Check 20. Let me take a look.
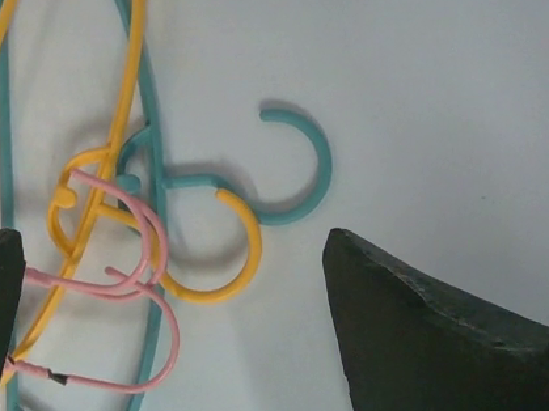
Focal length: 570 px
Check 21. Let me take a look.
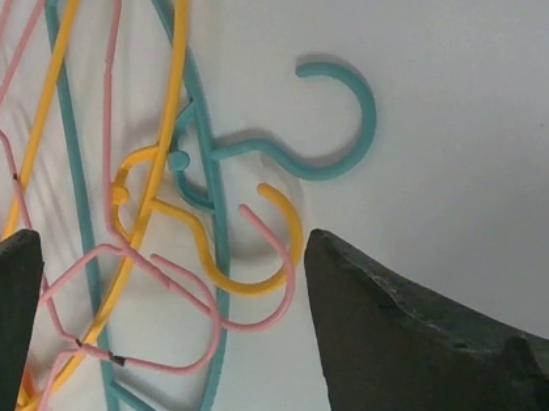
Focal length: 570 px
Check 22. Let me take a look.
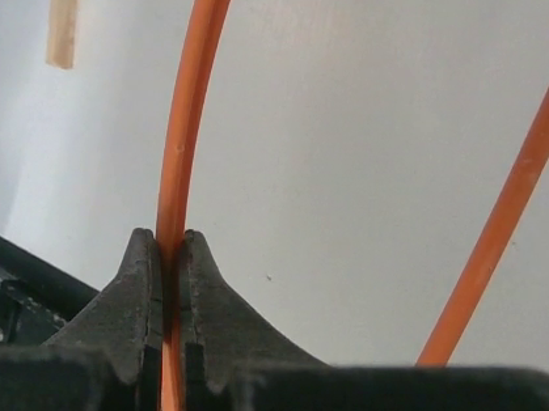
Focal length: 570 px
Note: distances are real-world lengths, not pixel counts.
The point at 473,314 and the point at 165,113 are 0.270 m apart.
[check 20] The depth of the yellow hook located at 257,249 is 0.283 m.
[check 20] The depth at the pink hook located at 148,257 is 0.283 m.
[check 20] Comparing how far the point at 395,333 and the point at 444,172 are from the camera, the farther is the point at 444,172.
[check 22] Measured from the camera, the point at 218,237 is 0.428 m away.
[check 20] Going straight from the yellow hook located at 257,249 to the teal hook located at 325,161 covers 0.056 m.
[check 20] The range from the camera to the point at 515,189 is 0.284 m.
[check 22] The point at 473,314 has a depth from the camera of 0.342 m.
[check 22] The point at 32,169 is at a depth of 0.544 m.
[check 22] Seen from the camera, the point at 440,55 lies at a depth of 0.356 m.
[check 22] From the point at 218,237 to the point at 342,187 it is 0.104 m.
